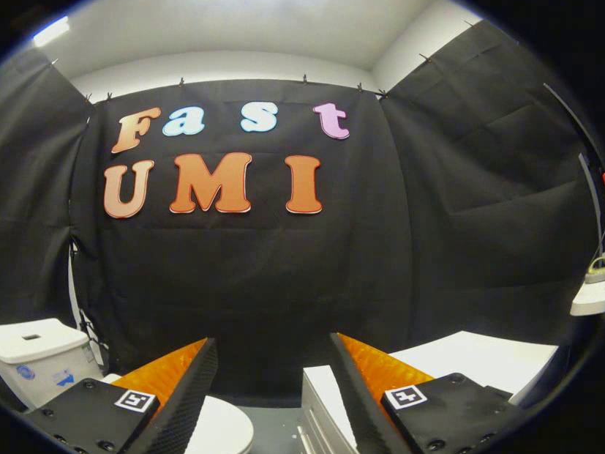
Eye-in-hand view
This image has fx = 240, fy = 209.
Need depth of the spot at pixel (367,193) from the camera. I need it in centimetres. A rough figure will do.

Approximately 115 centimetres

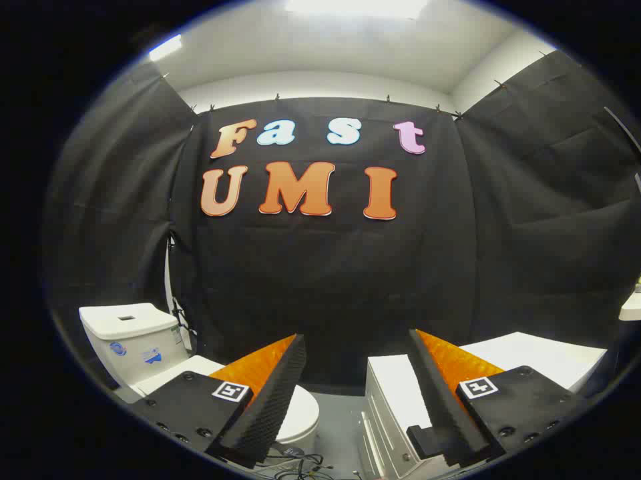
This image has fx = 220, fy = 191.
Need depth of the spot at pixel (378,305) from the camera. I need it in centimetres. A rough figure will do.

Approximately 99 centimetres

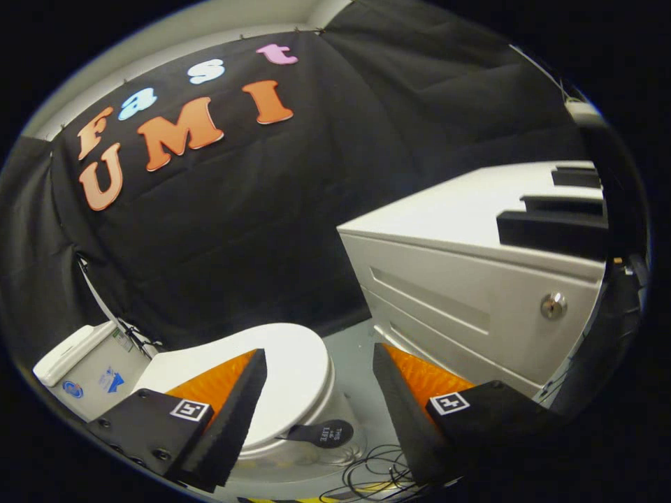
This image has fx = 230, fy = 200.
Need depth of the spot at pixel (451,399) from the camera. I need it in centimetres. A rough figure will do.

Approximately 7 centimetres

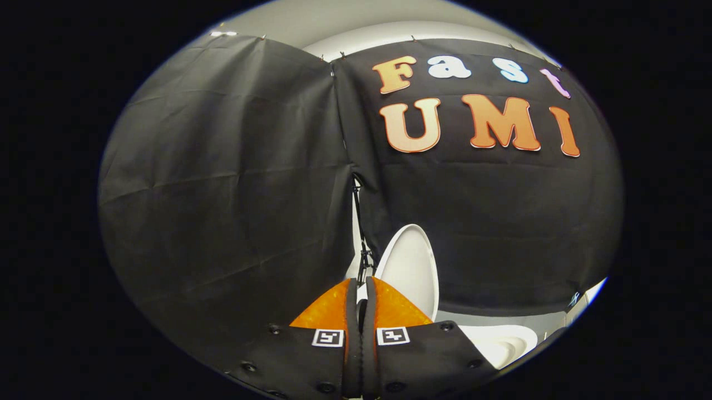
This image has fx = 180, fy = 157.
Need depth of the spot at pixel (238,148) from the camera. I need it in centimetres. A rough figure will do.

Approximately 55 centimetres

